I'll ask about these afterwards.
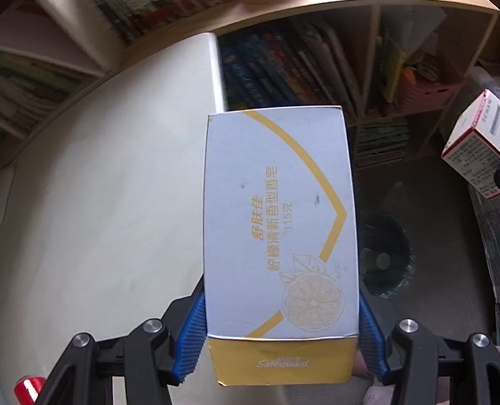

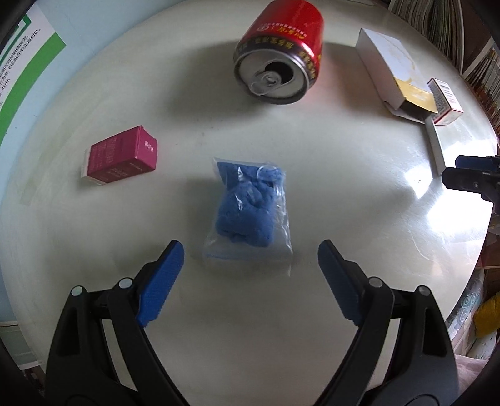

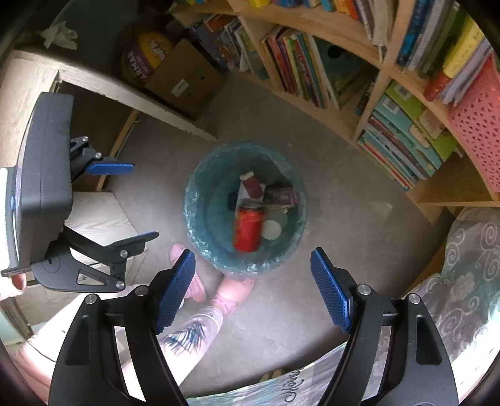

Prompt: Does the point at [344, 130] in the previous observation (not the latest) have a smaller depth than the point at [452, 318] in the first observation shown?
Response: Yes.

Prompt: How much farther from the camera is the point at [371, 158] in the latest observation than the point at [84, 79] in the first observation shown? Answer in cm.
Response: 15.0

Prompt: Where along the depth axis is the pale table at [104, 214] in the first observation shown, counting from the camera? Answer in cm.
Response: 23.7

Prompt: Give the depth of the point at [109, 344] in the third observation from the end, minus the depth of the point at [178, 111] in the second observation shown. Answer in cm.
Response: -9.5

